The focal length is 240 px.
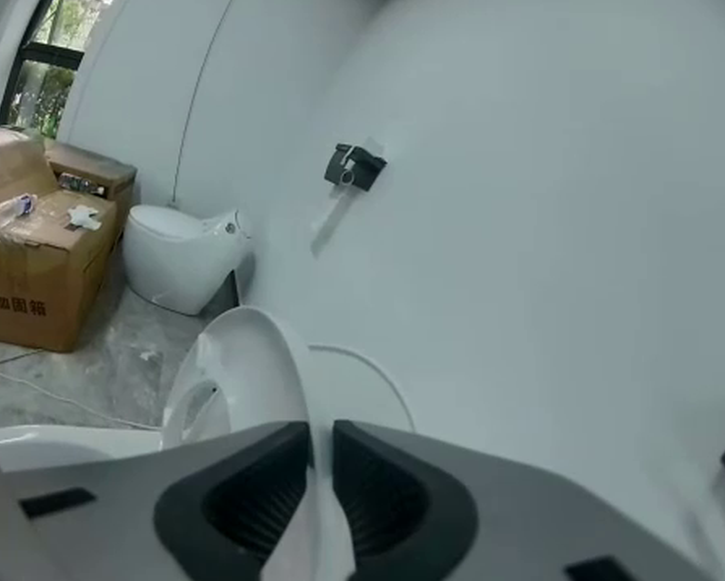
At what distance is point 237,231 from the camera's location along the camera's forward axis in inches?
41.85

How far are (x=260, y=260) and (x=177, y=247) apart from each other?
0.482m

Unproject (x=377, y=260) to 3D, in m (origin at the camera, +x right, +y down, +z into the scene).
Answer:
(0.040, -0.081, 0.663)

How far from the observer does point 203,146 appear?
1.241m

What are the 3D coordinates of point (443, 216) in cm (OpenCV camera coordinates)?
(18.6, -16.6, 54.7)

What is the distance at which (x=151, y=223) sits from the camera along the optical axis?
89.4 centimetres

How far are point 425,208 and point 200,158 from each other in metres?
1.523

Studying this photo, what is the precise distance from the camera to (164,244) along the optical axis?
0.908 m

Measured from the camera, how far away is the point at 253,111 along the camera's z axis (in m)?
1.278

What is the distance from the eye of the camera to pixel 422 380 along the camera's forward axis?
0.474 meters

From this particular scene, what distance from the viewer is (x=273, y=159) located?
4.898ft

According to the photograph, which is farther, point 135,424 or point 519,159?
point 135,424

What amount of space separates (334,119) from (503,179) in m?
1.010

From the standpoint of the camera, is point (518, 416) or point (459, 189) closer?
point (518, 416)

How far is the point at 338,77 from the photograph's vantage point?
1.262 meters

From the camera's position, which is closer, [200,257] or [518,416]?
[518,416]

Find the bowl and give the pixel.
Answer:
[49, 447]

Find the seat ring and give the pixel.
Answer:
(180, 395)

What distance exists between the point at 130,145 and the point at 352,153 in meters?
1.530
